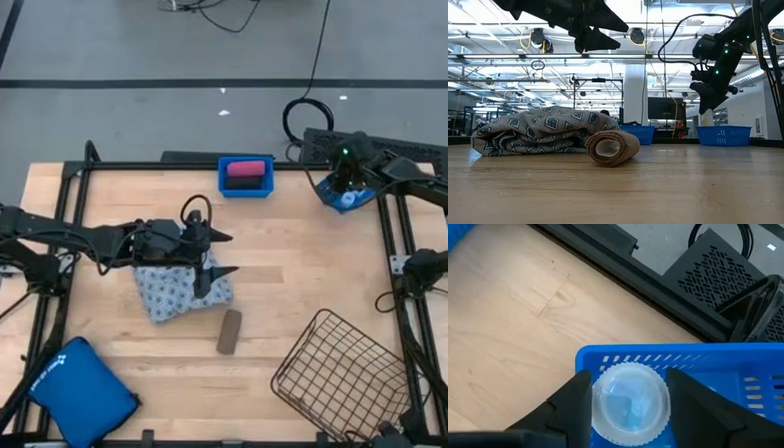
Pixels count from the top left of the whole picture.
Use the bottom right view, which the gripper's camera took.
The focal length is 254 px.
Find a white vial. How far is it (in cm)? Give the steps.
Position in the image: (630, 403)
Edges: (630, 363), (630, 445)
Size in the image = 445 − 363 = 82 px
Actual size ≈ 3.2 cm
Depth = focal length × actual size ÷ size in the image = 254 × 3.2 ÷ 82 = 9.9 cm
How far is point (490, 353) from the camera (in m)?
0.210
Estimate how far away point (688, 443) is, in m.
0.079
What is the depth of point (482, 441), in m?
0.034
